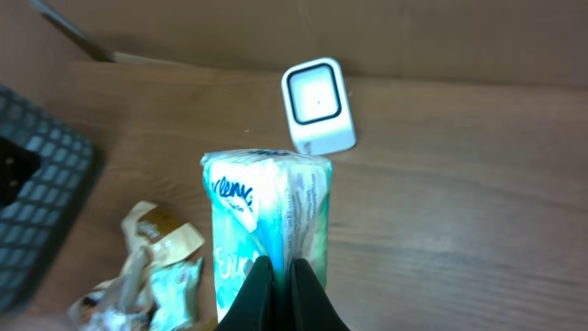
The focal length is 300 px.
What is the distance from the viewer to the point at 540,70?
38.8 centimetres

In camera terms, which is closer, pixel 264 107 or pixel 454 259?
pixel 454 259

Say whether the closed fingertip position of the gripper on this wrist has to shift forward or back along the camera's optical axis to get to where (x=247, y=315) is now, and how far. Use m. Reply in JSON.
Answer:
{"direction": "back", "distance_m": 0.034}

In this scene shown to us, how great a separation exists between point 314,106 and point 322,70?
0.06m

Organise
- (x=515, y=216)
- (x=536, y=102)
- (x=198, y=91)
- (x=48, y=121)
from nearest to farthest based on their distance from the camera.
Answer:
(x=515, y=216) < (x=536, y=102) < (x=48, y=121) < (x=198, y=91)

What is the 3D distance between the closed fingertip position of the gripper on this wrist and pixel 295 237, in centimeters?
1.2

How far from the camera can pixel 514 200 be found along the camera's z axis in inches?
14.58

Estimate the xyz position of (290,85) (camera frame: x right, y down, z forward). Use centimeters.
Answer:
(-0.1, -11.8, 44.7)

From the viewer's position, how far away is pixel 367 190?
432 mm

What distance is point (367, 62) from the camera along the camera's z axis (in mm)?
481

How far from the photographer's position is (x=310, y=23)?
0.45m

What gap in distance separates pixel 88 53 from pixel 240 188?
38.79 inches

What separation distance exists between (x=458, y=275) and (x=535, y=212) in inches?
4.75

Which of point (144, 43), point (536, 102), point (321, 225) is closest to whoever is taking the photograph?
point (321, 225)

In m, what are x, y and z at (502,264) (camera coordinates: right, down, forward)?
(0.250, 0.118, 0.349)

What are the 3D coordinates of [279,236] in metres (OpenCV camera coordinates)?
(-0.004, 0.022, 0.092)

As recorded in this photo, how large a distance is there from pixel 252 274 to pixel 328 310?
25mm

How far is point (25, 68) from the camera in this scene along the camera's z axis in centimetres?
76.6

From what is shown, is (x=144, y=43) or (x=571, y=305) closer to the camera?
(x=571, y=305)

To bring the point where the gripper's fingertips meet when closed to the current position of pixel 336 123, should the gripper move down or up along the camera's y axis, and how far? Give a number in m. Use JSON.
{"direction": "up", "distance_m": 0.092}

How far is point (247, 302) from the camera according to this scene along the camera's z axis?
0.215ft

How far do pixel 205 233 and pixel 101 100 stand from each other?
0.47m

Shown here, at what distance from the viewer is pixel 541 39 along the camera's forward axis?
34.8 cm

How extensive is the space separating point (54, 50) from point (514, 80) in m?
1.06

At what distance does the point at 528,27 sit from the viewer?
339 mm

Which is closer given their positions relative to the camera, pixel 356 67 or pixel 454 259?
pixel 454 259

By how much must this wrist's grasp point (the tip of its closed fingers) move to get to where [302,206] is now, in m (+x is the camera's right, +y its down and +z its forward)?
(0.004, -0.021, 0.007)
